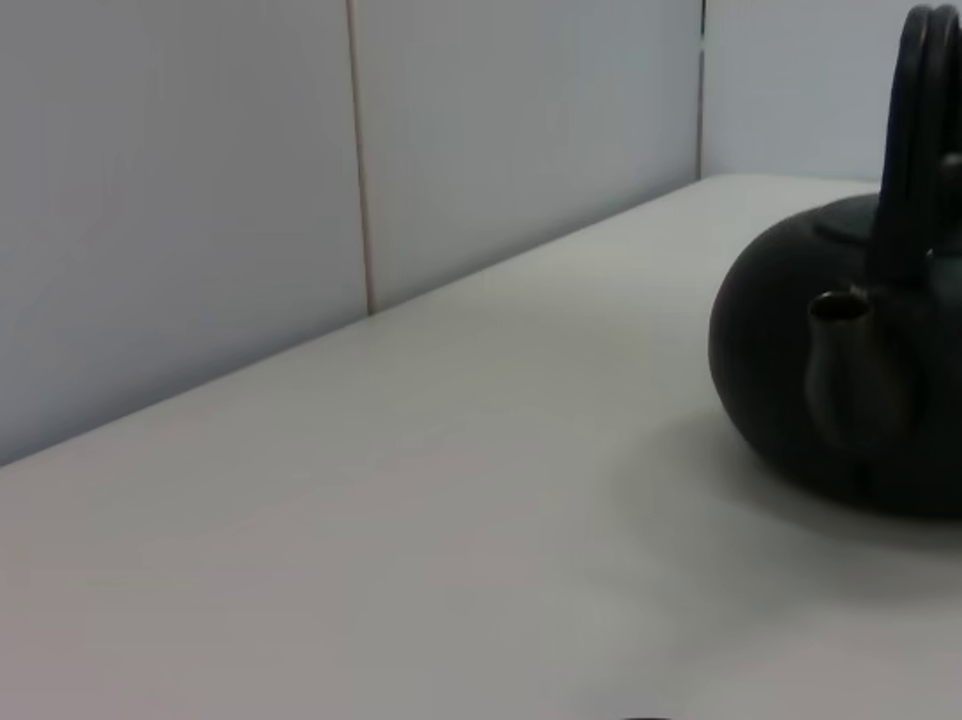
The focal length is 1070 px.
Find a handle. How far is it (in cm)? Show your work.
Pixel: (925, 193)
Edge pixels: (909, 283), (951, 7)
Apparent size = sqrt((951 - 909)^2 + (283 - 7)^2) = 279 px
Real size: about 8.4 cm
Depth = focal length * real size / apparent size = 1070 * 8.4 / 279 = 32.2 cm
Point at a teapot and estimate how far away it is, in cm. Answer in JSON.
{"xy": [851, 336], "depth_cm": 26.2}
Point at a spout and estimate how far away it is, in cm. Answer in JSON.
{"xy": [858, 383], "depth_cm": 27.7}
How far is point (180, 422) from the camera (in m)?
0.447
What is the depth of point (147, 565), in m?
0.341
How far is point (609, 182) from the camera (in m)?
0.747
